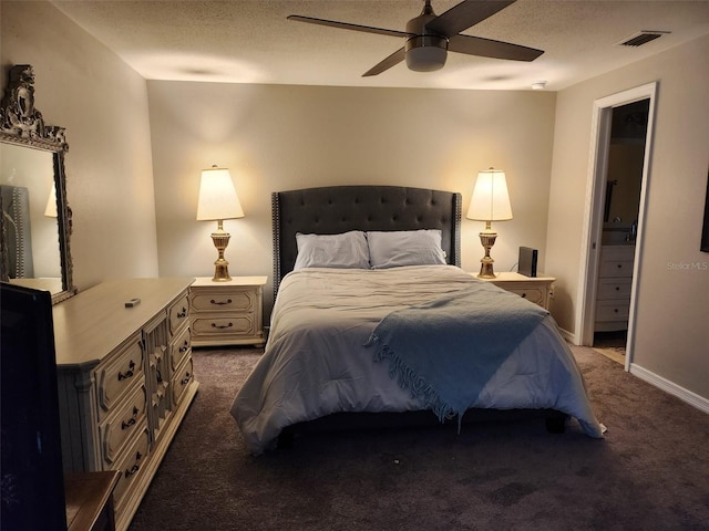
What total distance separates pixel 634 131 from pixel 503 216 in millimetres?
1643

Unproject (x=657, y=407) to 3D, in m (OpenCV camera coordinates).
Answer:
(1.93, 0.91, 3.03)

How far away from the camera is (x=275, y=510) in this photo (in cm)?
202

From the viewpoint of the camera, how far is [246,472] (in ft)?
7.55

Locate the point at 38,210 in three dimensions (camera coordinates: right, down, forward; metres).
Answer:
(-1.51, -0.26, 2.27)

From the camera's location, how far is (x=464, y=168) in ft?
15.2

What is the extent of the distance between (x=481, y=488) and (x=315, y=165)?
315cm

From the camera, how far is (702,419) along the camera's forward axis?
2855mm

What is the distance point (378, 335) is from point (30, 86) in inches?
79.2

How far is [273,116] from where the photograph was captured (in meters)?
4.33

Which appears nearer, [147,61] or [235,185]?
[147,61]

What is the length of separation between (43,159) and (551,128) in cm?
428

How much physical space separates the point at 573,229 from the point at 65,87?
13.4 ft

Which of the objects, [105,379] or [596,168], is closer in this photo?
[105,379]

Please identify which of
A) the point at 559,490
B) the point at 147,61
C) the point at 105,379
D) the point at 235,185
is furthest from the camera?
the point at 235,185

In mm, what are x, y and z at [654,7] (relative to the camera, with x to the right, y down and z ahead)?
(1599, -1381, 2529)

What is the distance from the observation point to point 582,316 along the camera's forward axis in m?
4.27

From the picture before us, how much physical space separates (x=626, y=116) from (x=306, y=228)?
329cm

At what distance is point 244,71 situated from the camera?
152 inches

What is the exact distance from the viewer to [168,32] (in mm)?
2947

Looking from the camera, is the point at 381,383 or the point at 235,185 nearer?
the point at 381,383

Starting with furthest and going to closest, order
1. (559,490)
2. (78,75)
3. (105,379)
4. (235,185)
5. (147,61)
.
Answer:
(235,185) → (147,61) → (78,75) → (559,490) → (105,379)

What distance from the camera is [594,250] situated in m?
4.15
